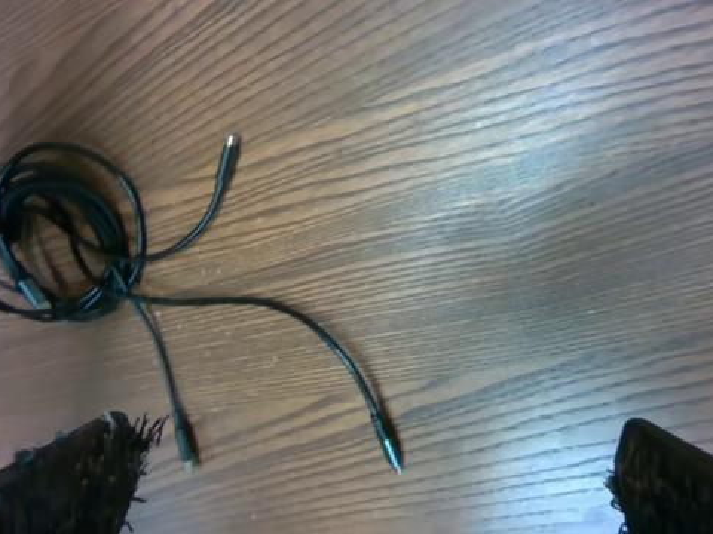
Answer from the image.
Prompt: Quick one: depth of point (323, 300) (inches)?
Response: About 11.9 in from the camera.

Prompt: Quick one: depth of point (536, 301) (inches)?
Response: About 10.0 in from the camera.

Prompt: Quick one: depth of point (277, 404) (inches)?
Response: About 13.0 in from the camera.

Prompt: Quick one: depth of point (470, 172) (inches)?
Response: About 10.1 in from the camera.

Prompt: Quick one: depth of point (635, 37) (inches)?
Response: About 8.5 in from the camera.

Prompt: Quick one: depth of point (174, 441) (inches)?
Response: About 14.6 in from the camera.

